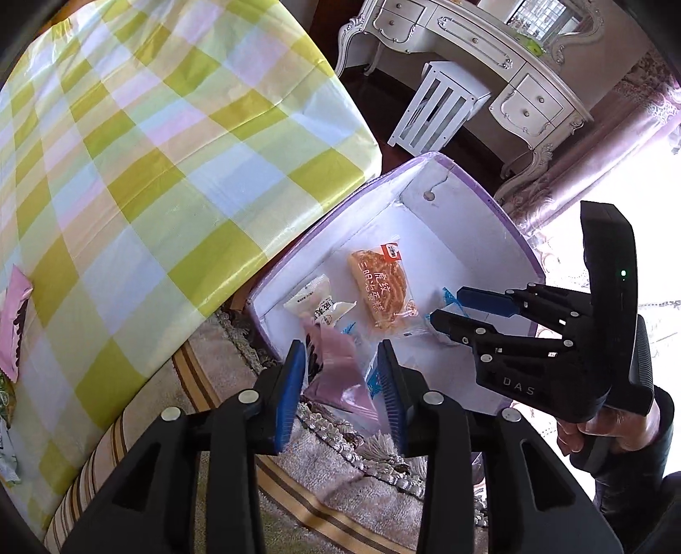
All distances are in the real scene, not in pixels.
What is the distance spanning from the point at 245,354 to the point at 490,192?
5.148 ft

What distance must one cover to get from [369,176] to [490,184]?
58.54 inches

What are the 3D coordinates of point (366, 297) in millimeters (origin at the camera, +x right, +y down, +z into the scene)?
(28, 16, 293)

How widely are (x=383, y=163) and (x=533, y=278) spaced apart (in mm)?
946

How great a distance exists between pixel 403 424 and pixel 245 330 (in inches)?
5.77

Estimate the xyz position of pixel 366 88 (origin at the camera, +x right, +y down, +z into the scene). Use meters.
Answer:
(0.158, -1.246, 1.332)

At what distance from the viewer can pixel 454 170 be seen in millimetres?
301

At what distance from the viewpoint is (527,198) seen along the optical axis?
0.922 m

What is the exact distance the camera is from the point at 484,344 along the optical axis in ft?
0.463

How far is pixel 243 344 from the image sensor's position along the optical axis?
165 mm

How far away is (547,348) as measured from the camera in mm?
116

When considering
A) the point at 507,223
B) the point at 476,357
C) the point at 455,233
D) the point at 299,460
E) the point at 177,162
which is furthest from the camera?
the point at 455,233

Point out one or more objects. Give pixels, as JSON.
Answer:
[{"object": "pink snack packet", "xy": [336, 374]}]

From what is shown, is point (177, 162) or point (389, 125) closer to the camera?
point (177, 162)

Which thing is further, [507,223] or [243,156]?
[507,223]

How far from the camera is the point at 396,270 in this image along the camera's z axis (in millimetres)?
298

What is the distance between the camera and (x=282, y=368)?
0.304 feet

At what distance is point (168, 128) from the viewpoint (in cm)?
17.0
